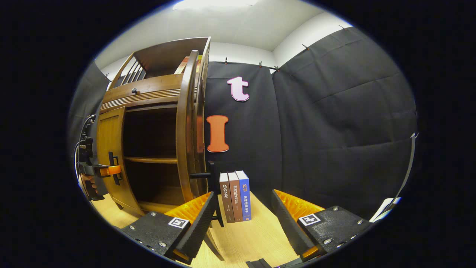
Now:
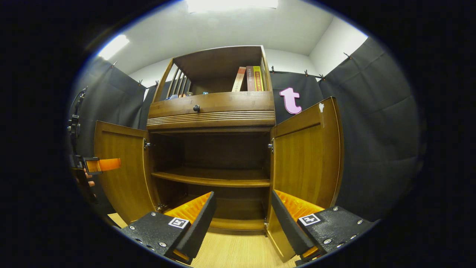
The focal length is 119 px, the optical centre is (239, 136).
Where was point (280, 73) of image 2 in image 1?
[233, 64]
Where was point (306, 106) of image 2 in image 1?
[254, 94]
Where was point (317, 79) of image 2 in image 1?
[271, 71]
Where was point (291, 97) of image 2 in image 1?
[239, 85]
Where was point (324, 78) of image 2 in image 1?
[278, 69]
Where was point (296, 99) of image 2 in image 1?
[244, 87]
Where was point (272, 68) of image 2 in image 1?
[226, 59]
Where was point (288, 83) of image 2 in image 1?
[238, 73]
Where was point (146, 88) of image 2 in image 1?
[110, 80]
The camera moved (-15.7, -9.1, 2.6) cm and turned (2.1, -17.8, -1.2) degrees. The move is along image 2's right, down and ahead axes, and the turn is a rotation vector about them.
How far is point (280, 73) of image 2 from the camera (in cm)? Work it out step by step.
In image 1: (233, 64)
Lens distortion: too large to triangulate
Depth by eye ~ 106.0 cm
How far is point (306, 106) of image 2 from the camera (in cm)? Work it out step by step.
In image 1: (254, 94)
Lens distortion: too large to triangulate
Depth by eye ~ 95.6 cm
